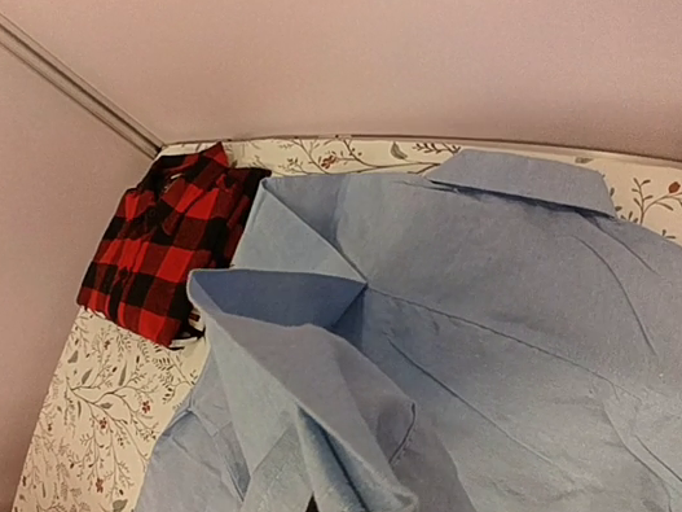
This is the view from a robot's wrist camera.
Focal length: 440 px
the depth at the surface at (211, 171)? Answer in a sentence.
In this image, the depth of the surface at (211, 171) is roughly 48.4 centimeters.
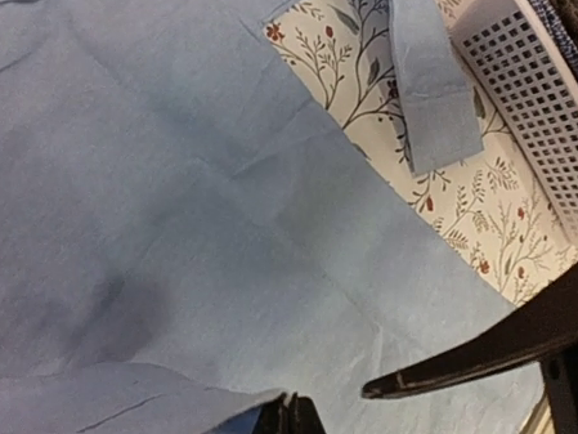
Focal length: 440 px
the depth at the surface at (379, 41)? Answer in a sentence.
In this image, the depth of the surface at (379, 41) is roughly 33.0 centimeters.
